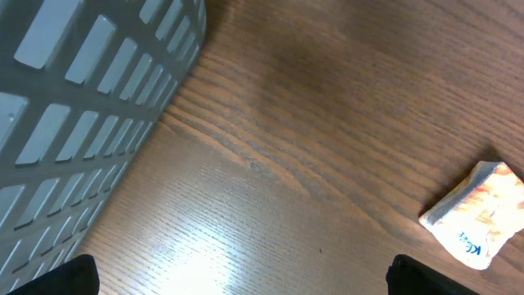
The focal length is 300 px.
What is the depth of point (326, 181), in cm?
26.9
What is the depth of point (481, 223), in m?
0.231
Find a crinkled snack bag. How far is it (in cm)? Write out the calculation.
Position in the image: (472, 221)
Endpoints: (446, 249), (518, 177)
Apparent size = √((518 - 446)² + (249 - 177)²) = 102 px
True size ≈ 7.6 cm
Depth = focal length · true size / apparent size = 300 · 7.6 / 102 = 22.4 cm
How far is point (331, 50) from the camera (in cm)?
26.6
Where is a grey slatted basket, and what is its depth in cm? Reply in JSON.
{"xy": [66, 69], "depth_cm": 11.6}
